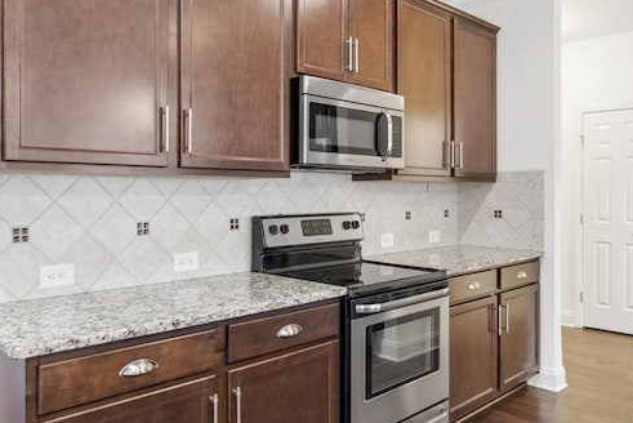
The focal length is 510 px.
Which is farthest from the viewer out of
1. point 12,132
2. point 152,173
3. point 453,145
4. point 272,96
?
point 453,145

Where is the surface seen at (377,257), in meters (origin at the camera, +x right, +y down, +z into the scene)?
(0.38, 0.28, 3.25)

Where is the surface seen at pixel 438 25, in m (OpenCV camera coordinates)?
(0.77, -1.17, 3.18)

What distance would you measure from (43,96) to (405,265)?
76.0 inches

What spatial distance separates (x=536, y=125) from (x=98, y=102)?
9.62ft

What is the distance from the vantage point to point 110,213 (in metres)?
2.07

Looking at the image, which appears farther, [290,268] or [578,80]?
[578,80]

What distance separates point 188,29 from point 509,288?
244 cm

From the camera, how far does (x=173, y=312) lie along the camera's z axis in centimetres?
169

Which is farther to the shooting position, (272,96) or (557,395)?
(557,395)

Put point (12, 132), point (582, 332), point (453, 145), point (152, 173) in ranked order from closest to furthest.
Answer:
point (12, 132)
point (152, 173)
point (453, 145)
point (582, 332)

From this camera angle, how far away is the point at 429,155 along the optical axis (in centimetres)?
318

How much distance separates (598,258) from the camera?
4970 mm

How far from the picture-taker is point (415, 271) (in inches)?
103

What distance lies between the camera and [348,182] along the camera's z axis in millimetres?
3134

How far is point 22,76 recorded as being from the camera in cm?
156

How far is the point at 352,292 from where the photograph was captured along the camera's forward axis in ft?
7.15

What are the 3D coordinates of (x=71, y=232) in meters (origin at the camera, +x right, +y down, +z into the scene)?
(-0.95, 0.08, 1.97)

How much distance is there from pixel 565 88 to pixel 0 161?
510 centimetres

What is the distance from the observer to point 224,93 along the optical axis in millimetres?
2078

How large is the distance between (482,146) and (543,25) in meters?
0.92

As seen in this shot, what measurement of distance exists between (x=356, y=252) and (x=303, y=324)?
107 centimetres

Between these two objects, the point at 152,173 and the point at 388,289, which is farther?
the point at 388,289
